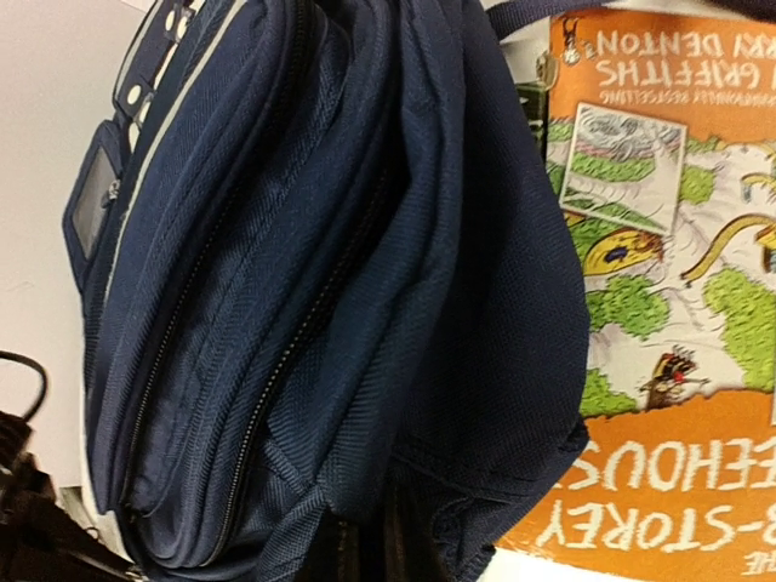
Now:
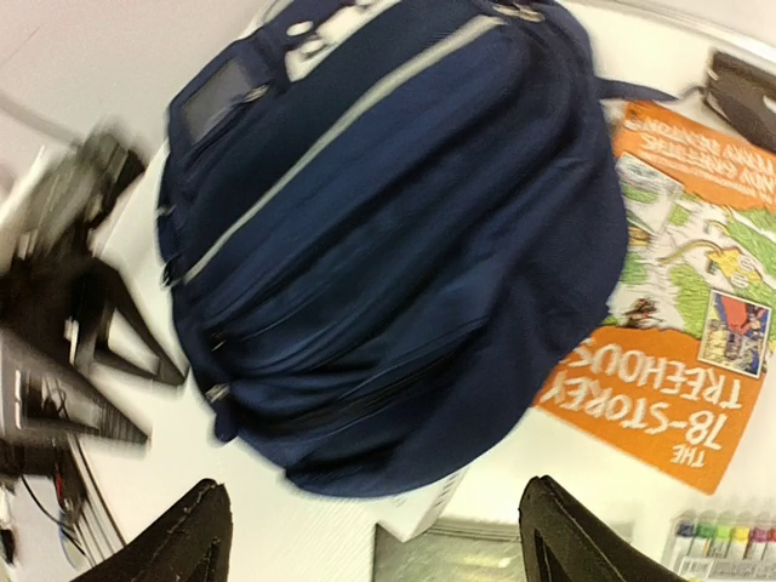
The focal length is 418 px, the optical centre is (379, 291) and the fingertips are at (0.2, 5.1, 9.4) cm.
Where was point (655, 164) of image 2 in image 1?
[632, 106]
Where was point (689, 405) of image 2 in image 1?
[765, 496]
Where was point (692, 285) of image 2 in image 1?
[747, 303]
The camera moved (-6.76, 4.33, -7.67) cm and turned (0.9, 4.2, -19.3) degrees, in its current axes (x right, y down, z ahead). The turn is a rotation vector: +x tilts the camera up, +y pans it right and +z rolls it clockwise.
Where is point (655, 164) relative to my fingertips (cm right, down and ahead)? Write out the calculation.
Same point in image 1: (632, 106)
Lens distortion: too large to triangulate
Depth by eye ≈ 19.8 cm
Right of the camera ≈ 16.0 cm
Down from the camera ≈ -7.4 cm
Offset = (right, down, depth) − fingertips = (16.0, -7.4, 19.8) − (0.2, 5.1, 9.4) = (15.8, -12.5, 10.4) cm
If I closed now, would that point be between the fingertips? no
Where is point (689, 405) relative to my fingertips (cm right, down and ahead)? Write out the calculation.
Same point in image 1: (765, 496)
Lens distortion: too large to triangulate
Depth by eye ≈ 16.3 cm
Right of the camera ≈ 15.4 cm
Down from the camera ≈ 5.6 cm
Offset = (right, down, depth) − fingertips = (15.4, 5.6, 16.3) − (0.2, 5.1, 9.4) = (15.2, 0.5, 6.9) cm
If I closed now, would that point be between the fingertips? no
